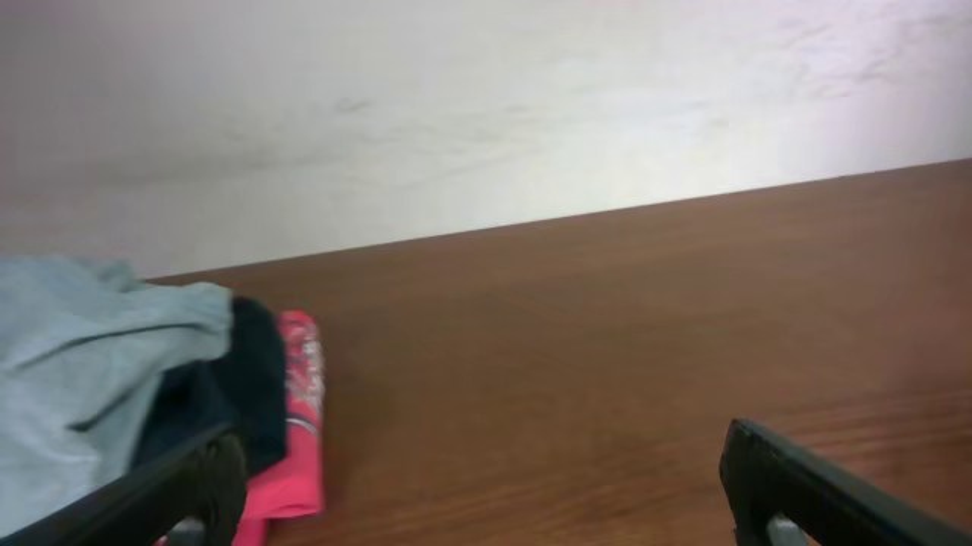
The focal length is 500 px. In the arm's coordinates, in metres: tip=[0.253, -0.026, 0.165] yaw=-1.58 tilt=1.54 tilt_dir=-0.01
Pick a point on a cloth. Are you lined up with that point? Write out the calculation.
Cloth: at (99, 328)
Going straight down, the gripper lands: below the picture
Offset right in the picture ~ -0.209 m
Offset up in the picture ~ 0.145 m
Picture right, in the arm's axes = (cos(yaw), sin(yaw)) = (cos(-1.58), sin(-1.58)) = (-0.009, -1.000)
Picture up, in the arm's axes = (-sin(yaw), cos(yaw)) = (1.000, -0.009)
Move = offset right * picture right + offset up * picture up = -0.209 * (-0.009, -1.000) + 0.145 * (1.000, -0.009) = (0.147, 0.208) m
Goal = tip + move = (0.253, -0.026) + (0.147, 0.208) = (0.400, 0.182) m
Distance to move = sqrt(0.147**2 + 0.208**2) = 0.255 m
Lined up (within 0.02 m)? 0.255 >= 0.02, so no
